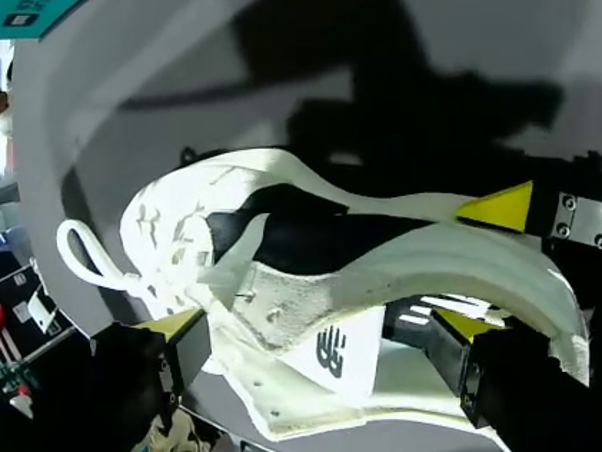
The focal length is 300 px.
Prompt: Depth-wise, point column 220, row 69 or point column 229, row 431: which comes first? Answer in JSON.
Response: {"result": "point column 220, row 69"}

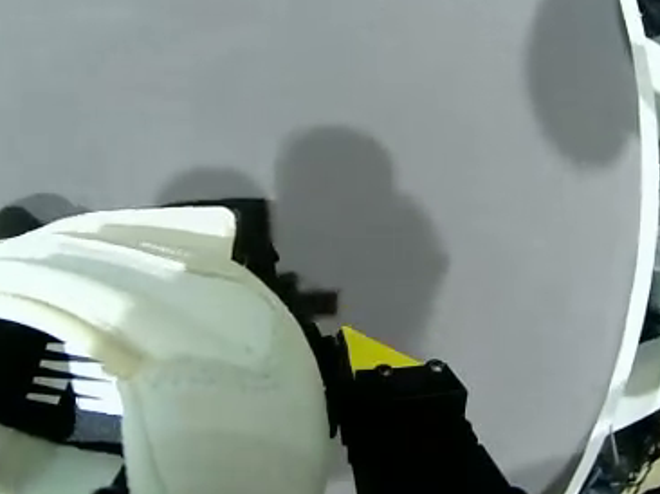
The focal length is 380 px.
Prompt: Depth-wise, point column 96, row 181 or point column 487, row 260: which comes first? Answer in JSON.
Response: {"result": "point column 96, row 181"}

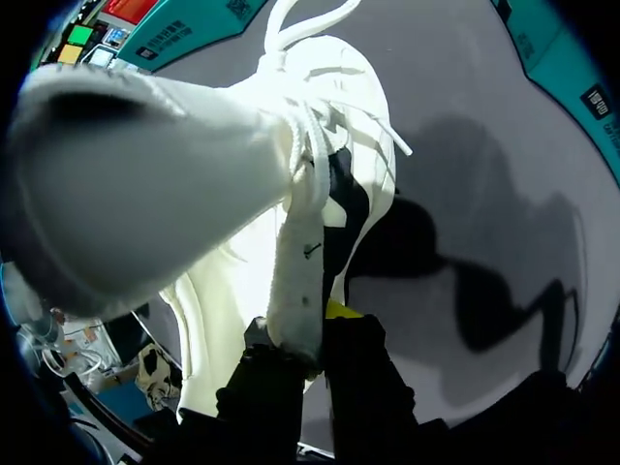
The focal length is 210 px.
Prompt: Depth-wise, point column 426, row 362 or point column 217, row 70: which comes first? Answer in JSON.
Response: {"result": "point column 426, row 362"}

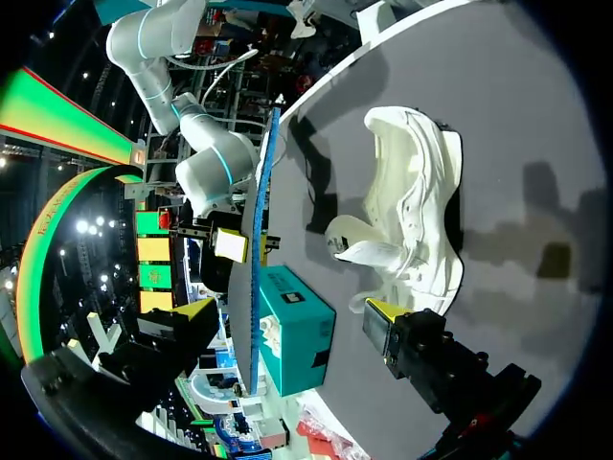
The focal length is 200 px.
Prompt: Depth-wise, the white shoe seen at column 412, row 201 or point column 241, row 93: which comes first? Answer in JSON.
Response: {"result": "white shoe seen at column 412, row 201"}

